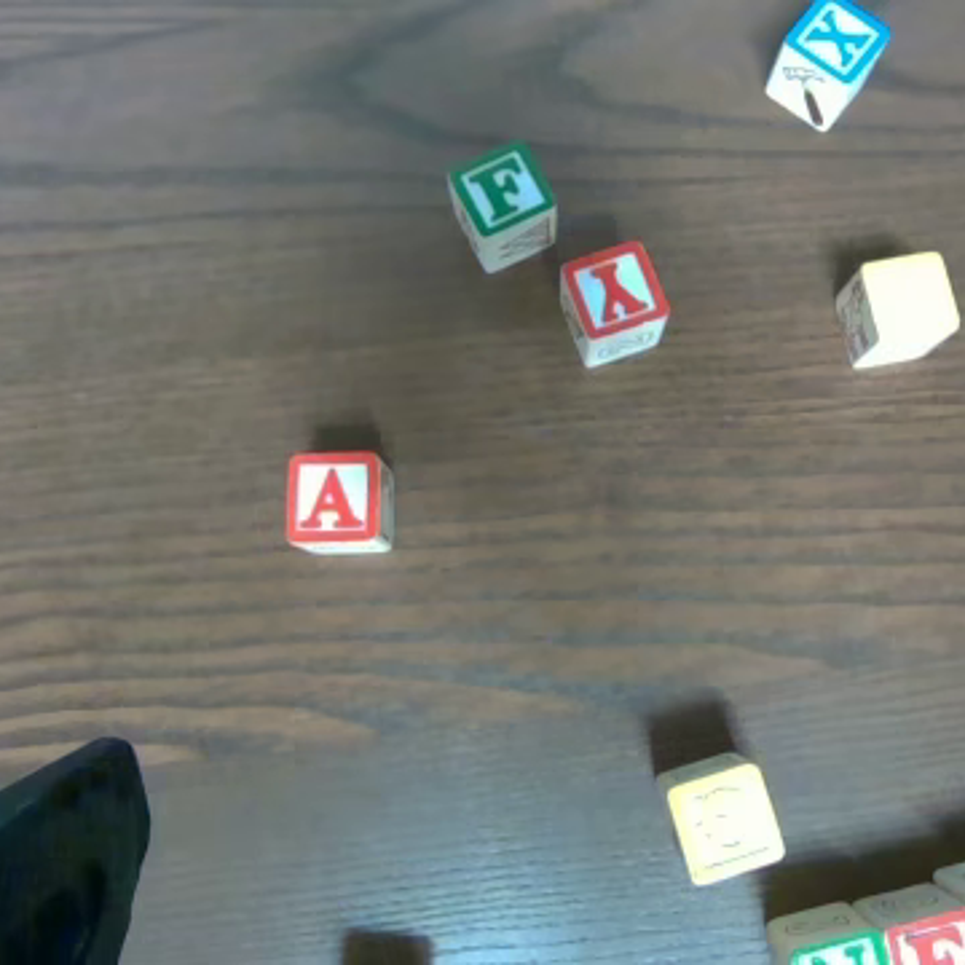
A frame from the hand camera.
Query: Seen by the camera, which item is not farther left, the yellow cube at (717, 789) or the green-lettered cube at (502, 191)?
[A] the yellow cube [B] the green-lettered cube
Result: A
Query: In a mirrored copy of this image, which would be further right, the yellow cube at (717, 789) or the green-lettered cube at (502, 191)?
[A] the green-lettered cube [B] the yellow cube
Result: A
